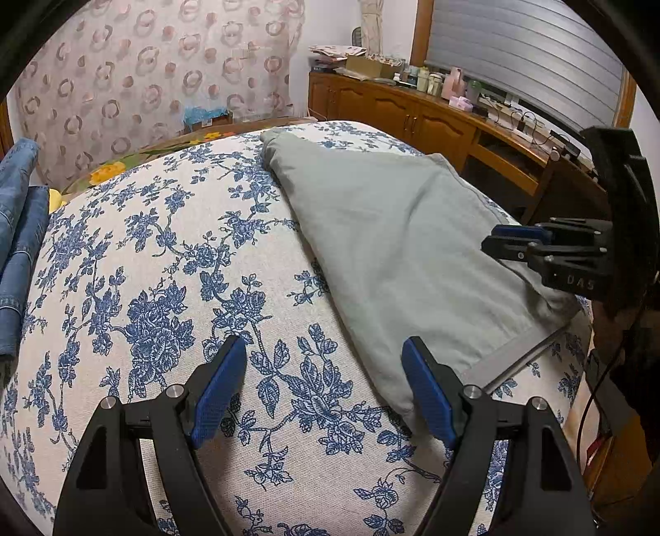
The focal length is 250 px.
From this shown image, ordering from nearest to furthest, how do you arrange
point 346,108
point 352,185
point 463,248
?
1. point 463,248
2. point 352,185
3. point 346,108

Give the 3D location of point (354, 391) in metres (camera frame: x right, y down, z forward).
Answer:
(0.014, 0.052, 0.110)

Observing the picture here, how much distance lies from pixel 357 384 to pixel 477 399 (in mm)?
59

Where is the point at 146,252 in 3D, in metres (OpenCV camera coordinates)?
(-0.129, -0.019, 0.153)

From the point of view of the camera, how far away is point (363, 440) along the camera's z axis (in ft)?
0.312

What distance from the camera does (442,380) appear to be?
0.078 metres

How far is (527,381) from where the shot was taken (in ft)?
0.367

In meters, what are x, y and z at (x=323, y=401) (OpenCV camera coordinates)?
(0.000, 0.055, 0.106)

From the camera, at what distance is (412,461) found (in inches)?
3.46

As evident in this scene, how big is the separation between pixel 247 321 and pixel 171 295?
5.3 cm

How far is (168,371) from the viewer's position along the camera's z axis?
0.105 meters

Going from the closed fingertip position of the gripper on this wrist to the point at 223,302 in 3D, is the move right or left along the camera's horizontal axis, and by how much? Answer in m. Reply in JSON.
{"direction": "left", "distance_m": 0.055}

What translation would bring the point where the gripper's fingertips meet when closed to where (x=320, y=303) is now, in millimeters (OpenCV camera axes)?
(-1, -21, 9)

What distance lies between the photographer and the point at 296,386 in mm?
110

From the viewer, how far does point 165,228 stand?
170 mm

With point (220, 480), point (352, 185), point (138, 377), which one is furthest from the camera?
point (352, 185)

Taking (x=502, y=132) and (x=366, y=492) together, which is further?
(x=502, y=132)

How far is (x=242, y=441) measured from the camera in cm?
9.0

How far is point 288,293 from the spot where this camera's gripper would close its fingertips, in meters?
0.035

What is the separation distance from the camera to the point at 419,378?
0.294 ft

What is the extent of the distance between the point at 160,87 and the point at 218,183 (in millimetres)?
1770

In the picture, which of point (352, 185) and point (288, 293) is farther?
point (352, 185)

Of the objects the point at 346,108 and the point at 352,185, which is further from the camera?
the point at 346,108

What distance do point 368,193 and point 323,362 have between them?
13.6cm

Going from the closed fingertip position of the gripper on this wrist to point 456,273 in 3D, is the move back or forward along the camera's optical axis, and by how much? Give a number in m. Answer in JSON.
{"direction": "forward", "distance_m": 0.023}

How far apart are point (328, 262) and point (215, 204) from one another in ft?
0.381

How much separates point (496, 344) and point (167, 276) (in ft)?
0.672
